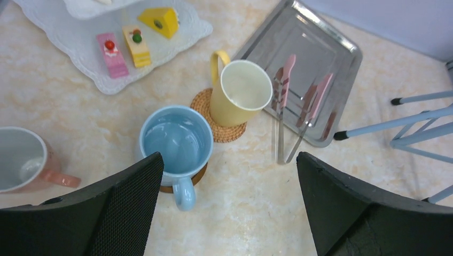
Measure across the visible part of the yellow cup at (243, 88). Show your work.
True size ≈ 8.7 cm
Edges: (213, 88), (272, 89)
Apparent size = √((272 - 213)² + (89 - 88)²) = 59 px
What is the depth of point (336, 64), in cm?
57.5
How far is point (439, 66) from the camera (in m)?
0.734
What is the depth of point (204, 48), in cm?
46.5
